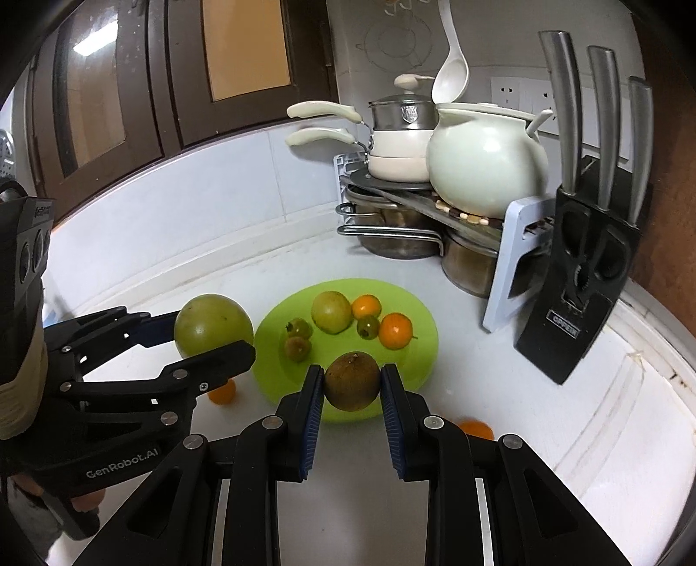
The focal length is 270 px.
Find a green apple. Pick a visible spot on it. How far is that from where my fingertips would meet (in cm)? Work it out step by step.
Where the fingertips would meet: pixel (354, 373), depth ≈ 12.9 cm
Green apple: pixel (332, 311), depth ≈ 30.8 cm
Forward = object depth - fingertip depth = 30.8 - 12.9 = 17.9 cm
Right of the fingertips ≈ -2.4 cm
Down from the fingertips ≈ -2.2 cm
Distance = sqrt(forward^2 + right^2 + down^2) = sqrt(17.9^2 + (-2.4)^2 + (-2.2)^2) = 18.2 cm
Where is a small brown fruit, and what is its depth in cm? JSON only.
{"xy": [352, 380], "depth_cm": 10.6}
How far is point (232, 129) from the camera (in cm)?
42.9
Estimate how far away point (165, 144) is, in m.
0.38
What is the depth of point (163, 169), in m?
0.36
